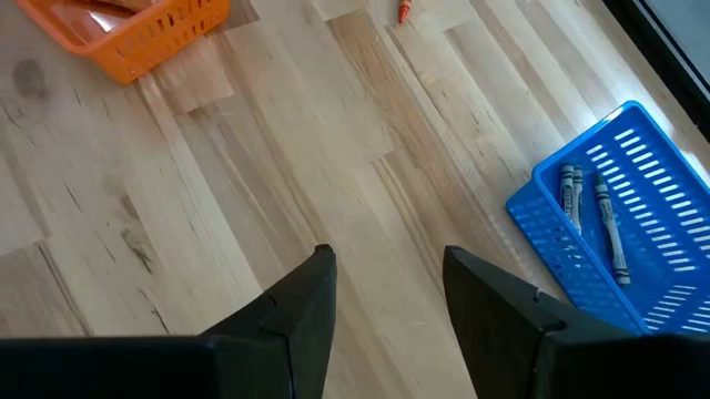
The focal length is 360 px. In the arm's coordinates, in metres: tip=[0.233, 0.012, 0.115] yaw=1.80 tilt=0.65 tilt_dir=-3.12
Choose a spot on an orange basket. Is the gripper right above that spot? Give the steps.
Orange basket: pixel (129, 40)
Spot straight below the gripper: (346, 282)
Error right in the image ≈ -0.129 m
Error up in the image ≈ 0.125 m
Image right, in the arm's axes = (cos(yaw), sin(yaw)) = (cos(1.80), sin(1.80)) = (-0.227, 0.974)
Image up, in the arm's axes = (-sin(yaw), cos(yaw)) = (-0.974, -0.227)
Move = error right × image right + error up × image up = -0.129 × (-0.227, 0.974) + 0.125 × (-0.974, -0.227) = (-0.092, -0.154) m
Target = tip + move = (0.233, 0.012) + (-0.092, -0.154) = (0.141, -0.142) m
Length of the move = √((-0.092)² + (-0.154)²) = 0.179 m
Lined up (within 0.02 m)? 0.179 ≥ 0.02, so no
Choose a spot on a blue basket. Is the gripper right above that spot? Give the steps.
Blue basket: pixel (625, 150)
Spot straight below the gripper: (346, 282)
Error right in the image ≈ 0.204 m
Error up in the image ≈ 0.097 m
Image right, in the arm's axes = (cos(yaw), sin(yaw)) = (cos(1.80), sin(1.80)) = (-0.227, 0.974)
Image up, in the arm's axes = (-sin(yaw), cos(yaw)) = (-0.974, -0.227)
Move = error right × image right + error up × image up = 0.204 × (-0.227, 0.974) + 0.097 × (-0.974, -0.227) = (-0.141, 0.177) m
Target = tip + move = (0.233, 0.012) + (-0.141, 0.177) = (0.092, 0.189) m
Length of the move = √((-0.141)² + 0.177²) = 0.226 m
Lined up (within 0.02 m)? 0.226 ≥ 0.02, so no
